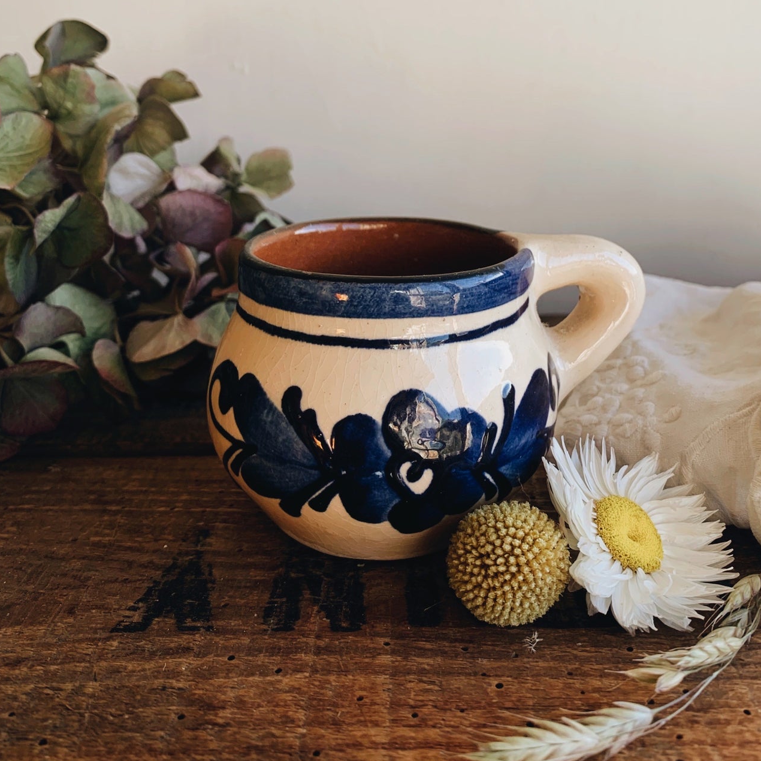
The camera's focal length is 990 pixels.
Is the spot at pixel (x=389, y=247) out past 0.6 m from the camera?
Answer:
No.
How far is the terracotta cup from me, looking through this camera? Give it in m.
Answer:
0.231
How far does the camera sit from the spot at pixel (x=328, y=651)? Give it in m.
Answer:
0.225
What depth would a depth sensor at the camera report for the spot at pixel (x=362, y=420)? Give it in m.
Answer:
0.230
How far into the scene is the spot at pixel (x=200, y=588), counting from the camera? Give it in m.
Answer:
0.246
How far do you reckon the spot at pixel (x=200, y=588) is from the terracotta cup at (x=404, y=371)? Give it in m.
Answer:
0.077
